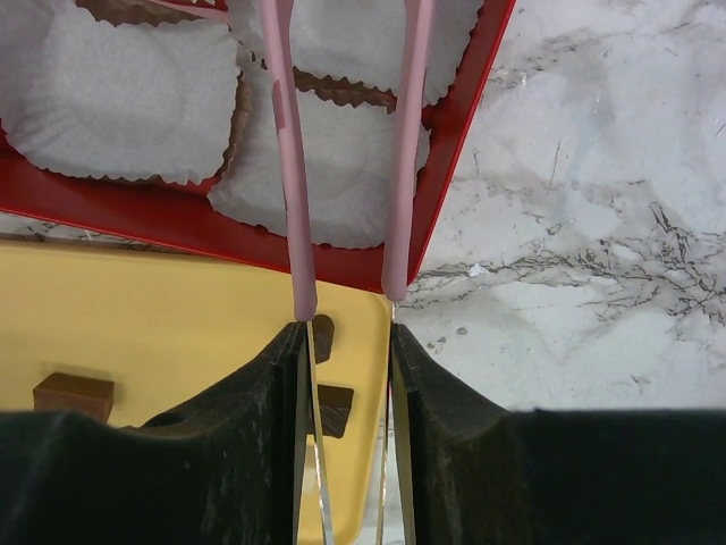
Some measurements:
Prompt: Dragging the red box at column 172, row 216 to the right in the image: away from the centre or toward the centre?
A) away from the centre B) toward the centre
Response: B)

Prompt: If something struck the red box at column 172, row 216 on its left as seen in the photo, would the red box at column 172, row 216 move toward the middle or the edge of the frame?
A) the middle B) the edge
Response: A)

